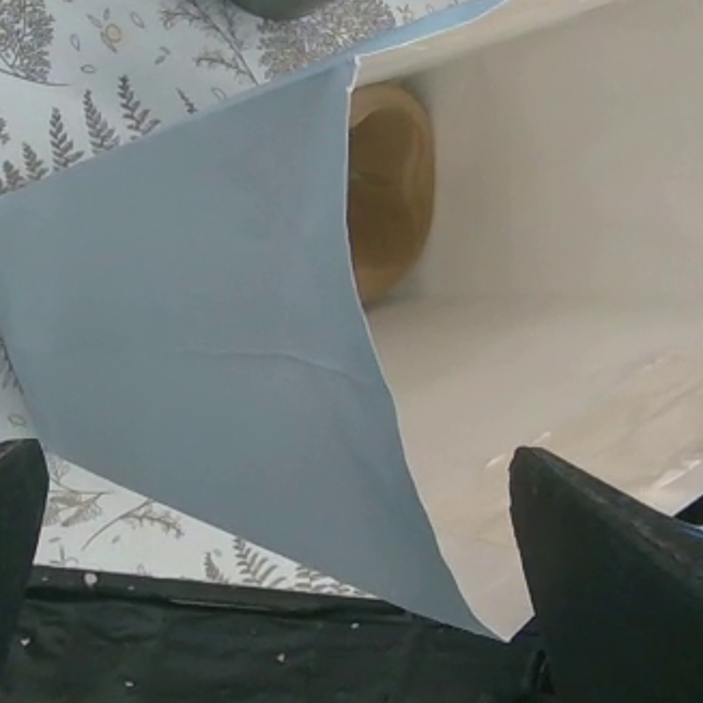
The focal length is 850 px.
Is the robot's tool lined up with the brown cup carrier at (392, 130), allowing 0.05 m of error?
No

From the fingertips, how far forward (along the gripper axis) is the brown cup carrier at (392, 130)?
That'd be 0.270 m.

